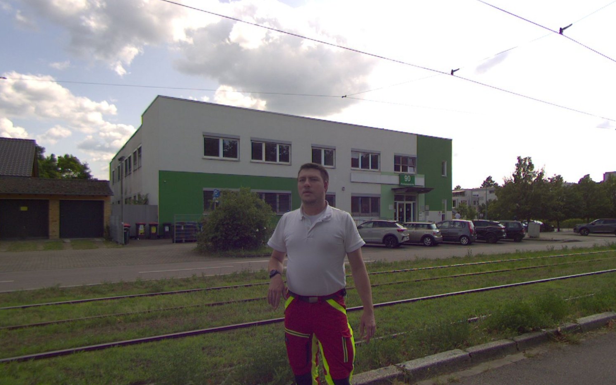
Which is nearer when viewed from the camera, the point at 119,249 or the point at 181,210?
the point at 119,249

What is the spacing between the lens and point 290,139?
32.9 meters

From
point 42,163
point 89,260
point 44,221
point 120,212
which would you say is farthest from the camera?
point 42,163

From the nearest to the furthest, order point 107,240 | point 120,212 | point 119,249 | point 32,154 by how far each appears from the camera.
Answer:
point 119,249 < point 107,240 < point 120,212 < point 32,154

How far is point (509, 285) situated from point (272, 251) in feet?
24.3

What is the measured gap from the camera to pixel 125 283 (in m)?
8.47

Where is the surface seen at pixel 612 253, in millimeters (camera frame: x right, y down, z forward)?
(10706, 2069, 14084)

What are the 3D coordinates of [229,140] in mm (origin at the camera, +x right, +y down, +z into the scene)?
(-6504, -4069, 33925)

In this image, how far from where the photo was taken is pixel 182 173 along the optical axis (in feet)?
92.8

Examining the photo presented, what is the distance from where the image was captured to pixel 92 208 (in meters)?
25.7

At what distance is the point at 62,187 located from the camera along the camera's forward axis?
24456mm

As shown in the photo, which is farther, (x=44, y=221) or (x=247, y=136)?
(x=247, y=136)

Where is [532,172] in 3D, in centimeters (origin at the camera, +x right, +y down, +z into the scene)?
(2592, -220, 4687)

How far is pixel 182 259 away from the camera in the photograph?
50.5 ft

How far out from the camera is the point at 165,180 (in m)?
27.6

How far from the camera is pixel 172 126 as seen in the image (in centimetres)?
2805

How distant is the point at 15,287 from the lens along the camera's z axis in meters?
8.93

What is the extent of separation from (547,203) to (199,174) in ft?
131

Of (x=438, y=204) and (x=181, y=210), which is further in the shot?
(x=438, y=204)

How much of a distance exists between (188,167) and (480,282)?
23457mm

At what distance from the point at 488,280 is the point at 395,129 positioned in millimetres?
31175

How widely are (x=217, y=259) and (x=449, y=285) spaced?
882 cm

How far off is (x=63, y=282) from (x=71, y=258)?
680cm
